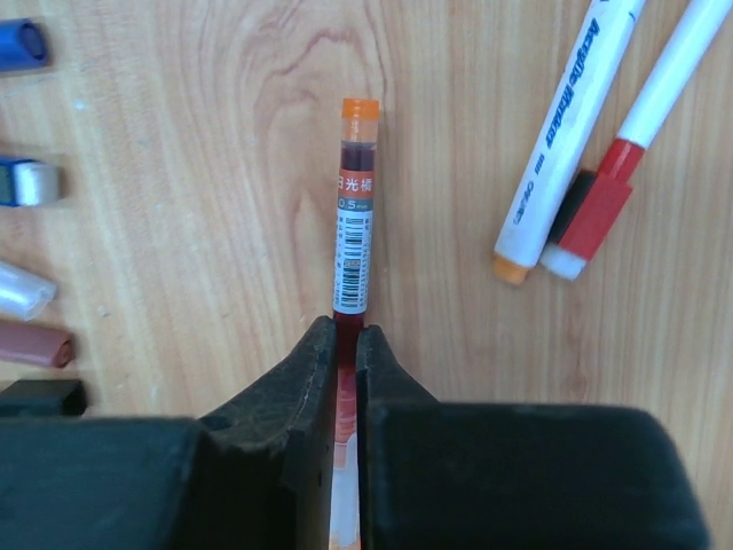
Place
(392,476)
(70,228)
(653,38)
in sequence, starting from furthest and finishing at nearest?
1. (70,228)
2. (653,38)
3. (392,476)

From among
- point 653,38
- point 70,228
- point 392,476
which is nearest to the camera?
point 392,476

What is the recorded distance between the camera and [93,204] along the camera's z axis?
149mm

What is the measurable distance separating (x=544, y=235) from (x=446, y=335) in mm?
45

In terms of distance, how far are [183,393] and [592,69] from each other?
160mm

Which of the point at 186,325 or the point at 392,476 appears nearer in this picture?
the point at 392,476

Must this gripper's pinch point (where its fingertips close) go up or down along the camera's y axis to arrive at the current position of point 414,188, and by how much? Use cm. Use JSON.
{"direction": "up", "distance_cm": 4.3}

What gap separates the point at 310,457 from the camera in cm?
6.1

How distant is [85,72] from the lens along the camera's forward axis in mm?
137

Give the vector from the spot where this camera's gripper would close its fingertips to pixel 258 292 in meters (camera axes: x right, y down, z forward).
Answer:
(-0.029, -0.011, 0.008)

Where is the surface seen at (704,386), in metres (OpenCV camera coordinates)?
(0.115, 0.038, 0.165)

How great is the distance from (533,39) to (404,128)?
0.04 metres

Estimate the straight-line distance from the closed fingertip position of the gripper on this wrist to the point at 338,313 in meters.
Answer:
0.01

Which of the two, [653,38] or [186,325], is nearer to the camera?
[653,38]

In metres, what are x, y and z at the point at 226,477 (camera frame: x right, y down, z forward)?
(-0.011, 0.016, 0.039)

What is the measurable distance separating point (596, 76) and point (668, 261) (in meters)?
0.06

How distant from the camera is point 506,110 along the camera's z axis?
13.8 centimetres

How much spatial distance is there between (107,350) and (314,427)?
0.12m

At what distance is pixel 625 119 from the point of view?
0.13m

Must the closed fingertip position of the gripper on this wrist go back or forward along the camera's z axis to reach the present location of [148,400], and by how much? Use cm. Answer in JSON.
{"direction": "forward", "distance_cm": 2.1}

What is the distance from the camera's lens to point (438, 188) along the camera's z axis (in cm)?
14.6

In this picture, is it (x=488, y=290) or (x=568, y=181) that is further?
(x=488, y=290)

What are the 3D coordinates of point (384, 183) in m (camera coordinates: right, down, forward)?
(0.005, -0.027, 0.146)

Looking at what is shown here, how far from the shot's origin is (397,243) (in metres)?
0.15

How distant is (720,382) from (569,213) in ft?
0.28

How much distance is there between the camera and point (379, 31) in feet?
0.43

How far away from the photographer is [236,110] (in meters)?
0.14
